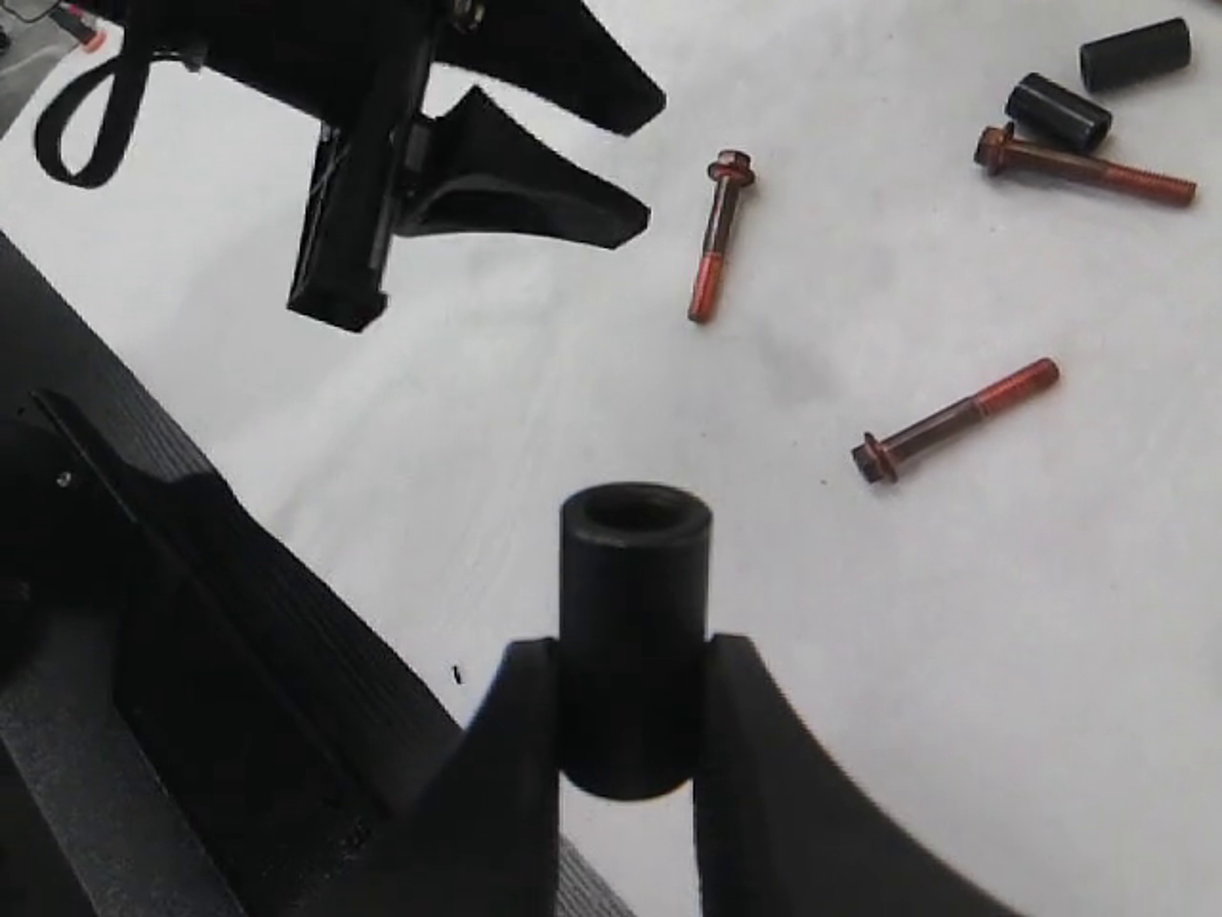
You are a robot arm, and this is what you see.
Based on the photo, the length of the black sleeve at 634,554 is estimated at 3.7cm.
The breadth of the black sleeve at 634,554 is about 1.7cm.
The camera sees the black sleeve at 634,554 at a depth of 10.1cm.
